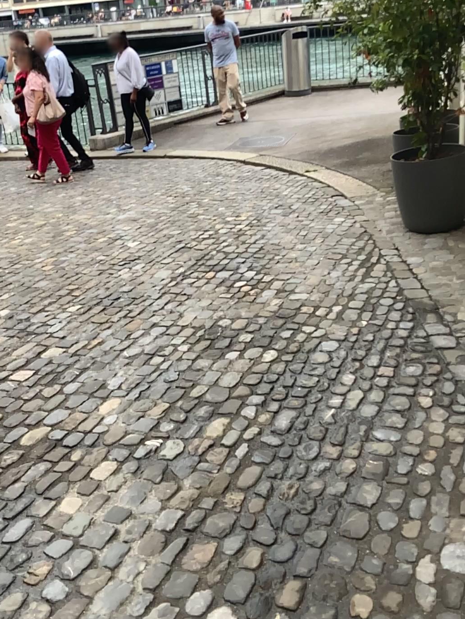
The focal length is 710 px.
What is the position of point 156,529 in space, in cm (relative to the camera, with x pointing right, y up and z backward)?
(-25, -72, -235)

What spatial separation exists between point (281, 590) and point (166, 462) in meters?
0.79

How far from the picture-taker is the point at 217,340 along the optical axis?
369 cm

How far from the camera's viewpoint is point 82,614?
2.04 meters

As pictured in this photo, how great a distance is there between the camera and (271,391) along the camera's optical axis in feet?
10.4

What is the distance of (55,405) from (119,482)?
2.37 ft

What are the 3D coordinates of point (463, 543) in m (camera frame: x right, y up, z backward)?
(0.69, -0.70, -2.18)

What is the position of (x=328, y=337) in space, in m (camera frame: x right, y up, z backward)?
(0.49, -0.14, -3.63)

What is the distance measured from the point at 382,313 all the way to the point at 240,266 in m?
1.19

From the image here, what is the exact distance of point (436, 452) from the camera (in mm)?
2624

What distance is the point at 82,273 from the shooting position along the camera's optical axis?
16.1ft

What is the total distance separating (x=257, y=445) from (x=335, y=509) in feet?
1.60

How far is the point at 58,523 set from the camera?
2.42 meters

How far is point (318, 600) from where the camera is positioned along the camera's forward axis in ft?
6.61

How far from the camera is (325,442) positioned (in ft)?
9.05

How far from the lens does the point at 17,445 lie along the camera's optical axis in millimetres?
2897
